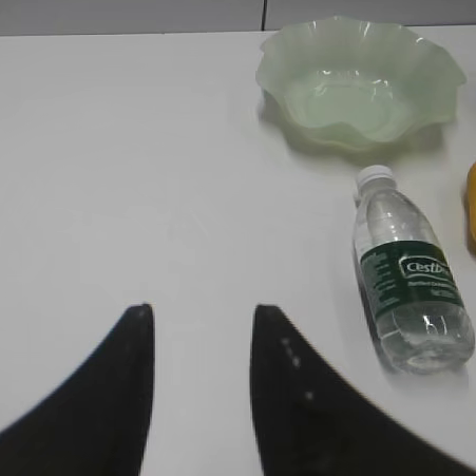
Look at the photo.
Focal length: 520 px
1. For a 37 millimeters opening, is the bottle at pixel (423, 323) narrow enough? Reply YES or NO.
NO
